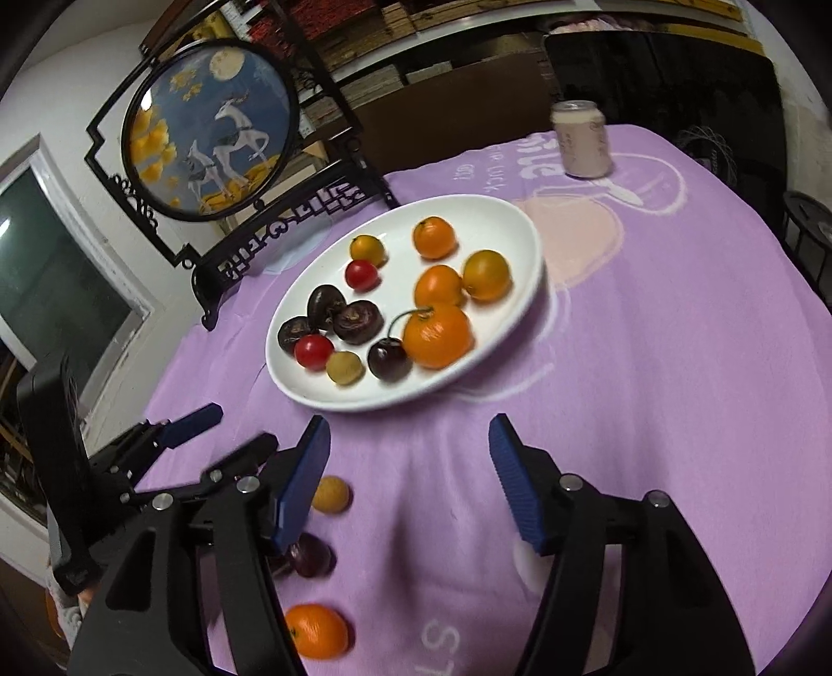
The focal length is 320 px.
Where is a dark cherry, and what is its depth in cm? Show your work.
Position in the image: (389, 358)
Endpoints: (370, 369), (405, 352)
Apparent size = sqrt((405 - 370)**2 + (369 - 352)**2) = 39 px
Physical size ~ 2.6 cm
Depth = focal length * physical size / apparent size = 320 * 2.6 / 39 = 21.3 cm
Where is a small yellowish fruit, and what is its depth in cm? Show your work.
Position in the image: (343, 368)
Endpoints: (333, 353), (355, 382)
Apparent size = sqrt((355 - 333)**2 + (382 - 353)**2) = 36 px
Physical size ~ 2.6 cm
Depth = focal length * physical size / apparent size = 320 * 2.6 / 36 = 23.1 cm
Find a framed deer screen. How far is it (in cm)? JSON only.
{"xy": [210, 130], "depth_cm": 32.9}
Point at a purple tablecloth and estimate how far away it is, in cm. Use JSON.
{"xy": [649, 323], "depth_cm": 16.4}
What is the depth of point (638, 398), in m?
0.142
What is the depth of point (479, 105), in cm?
81.0
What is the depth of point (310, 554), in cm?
14.6
